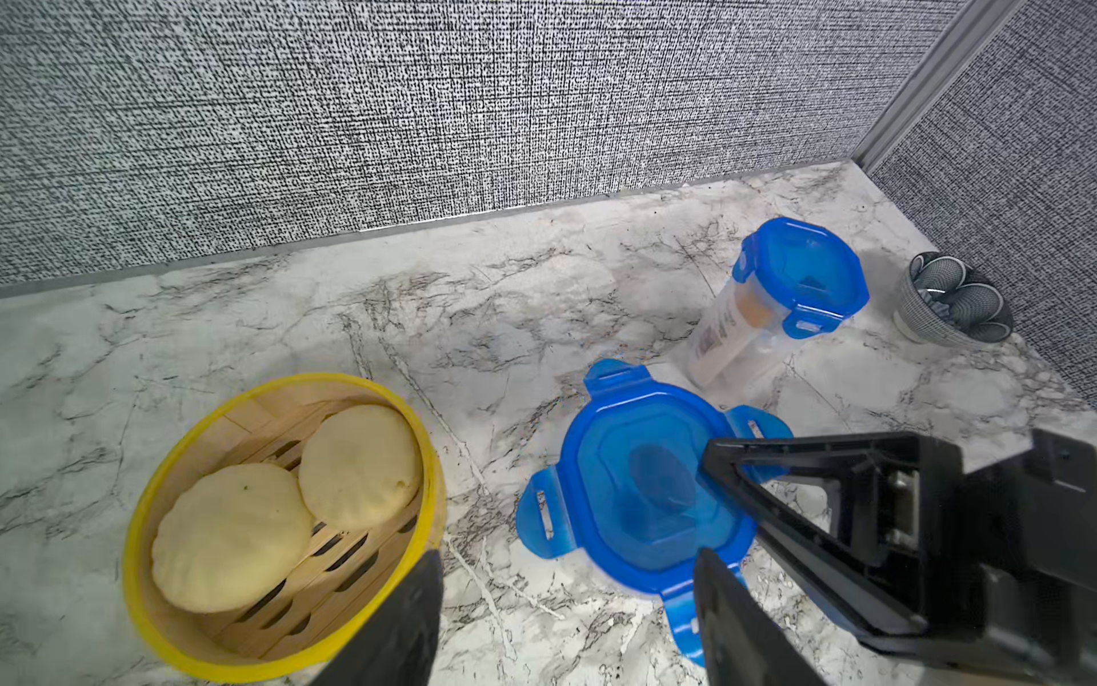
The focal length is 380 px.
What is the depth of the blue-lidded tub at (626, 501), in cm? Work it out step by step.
Real size ≈ 8.2 cm
Opposite edges: (553, 466), (750, 545)
Apparent size = √((750 − 553)² + (545 − 466)²) = 212 px
Depth = focal length × real size / apparent size = 380 × 8.2 / 212 = 14.7 cm
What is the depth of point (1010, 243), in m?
0.525
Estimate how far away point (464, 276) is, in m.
0.389
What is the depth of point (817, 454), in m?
0.153
